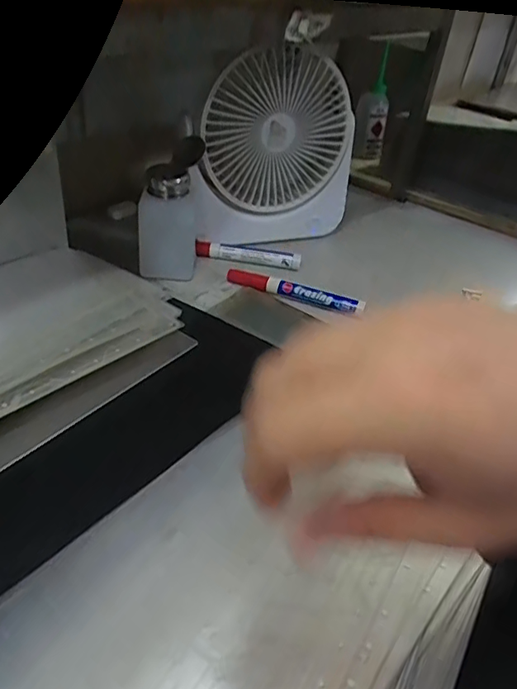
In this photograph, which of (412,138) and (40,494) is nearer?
(40,494)

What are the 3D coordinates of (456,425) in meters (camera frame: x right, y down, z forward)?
(0.052, 0.021, 0.138)

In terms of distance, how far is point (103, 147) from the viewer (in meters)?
0.654

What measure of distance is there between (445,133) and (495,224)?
7.12 inches

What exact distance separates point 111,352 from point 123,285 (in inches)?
3.15

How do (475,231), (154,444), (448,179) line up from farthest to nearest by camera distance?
(448,179) → (475,231) → (154,444)

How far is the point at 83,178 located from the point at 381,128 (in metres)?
0.515

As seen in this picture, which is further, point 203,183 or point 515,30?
point 515,30

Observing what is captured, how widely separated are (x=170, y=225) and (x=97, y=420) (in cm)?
25.0

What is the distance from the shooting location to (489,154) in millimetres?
770

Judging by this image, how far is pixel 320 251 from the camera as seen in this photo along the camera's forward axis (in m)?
0.647

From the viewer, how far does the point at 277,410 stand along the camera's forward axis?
0.158 metres

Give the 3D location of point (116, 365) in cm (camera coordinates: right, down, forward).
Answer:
(-10.9, 1.6, 40.4)

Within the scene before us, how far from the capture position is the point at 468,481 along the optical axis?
14.3 centimetres

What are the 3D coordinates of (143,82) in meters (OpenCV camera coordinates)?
(-0.137, -0.312, 0.626)

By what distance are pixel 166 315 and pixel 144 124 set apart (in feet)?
1.107

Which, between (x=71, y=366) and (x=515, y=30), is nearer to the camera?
(x=71, y=366)

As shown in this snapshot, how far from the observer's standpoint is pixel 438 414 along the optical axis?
0.138m

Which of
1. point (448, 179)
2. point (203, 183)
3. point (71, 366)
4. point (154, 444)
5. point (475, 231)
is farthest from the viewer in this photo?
point (448, 179)

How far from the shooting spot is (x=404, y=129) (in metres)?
0.716

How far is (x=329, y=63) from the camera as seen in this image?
0.516 meters

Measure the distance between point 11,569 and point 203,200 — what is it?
0.460m

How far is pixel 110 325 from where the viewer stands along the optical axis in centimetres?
39.3
